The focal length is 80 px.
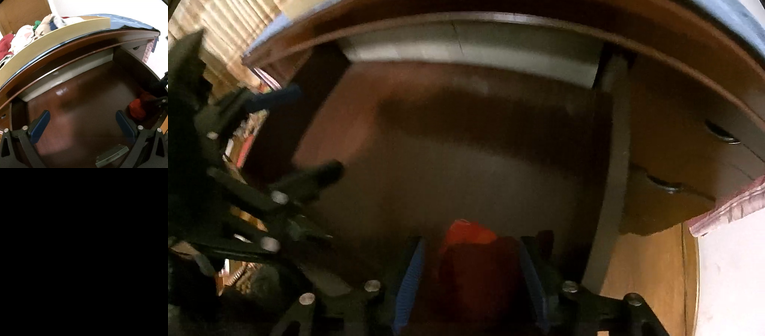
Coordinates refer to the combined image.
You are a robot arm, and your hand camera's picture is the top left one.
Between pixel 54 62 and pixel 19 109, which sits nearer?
pixel 54 62

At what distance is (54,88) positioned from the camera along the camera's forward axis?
0.26 m

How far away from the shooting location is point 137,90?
0.687ft

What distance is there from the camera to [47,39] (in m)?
0.11

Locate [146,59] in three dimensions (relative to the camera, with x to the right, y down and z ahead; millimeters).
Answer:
(498, -208, 465)

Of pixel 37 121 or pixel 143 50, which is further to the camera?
pixel 143 50

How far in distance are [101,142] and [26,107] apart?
278 mm

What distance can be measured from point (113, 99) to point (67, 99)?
0.441ft

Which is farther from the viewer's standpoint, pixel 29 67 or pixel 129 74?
pixel 129 74

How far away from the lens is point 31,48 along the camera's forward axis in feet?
0.35

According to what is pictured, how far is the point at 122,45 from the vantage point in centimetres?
23.9

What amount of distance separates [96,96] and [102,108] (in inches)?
1.59

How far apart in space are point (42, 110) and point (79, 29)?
250mm

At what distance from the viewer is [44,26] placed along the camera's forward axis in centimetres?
13.2

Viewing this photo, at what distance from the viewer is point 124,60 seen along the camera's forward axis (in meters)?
0.24

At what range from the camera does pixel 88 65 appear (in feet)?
0.87

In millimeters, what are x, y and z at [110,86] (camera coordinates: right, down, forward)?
(81, 7, 235)
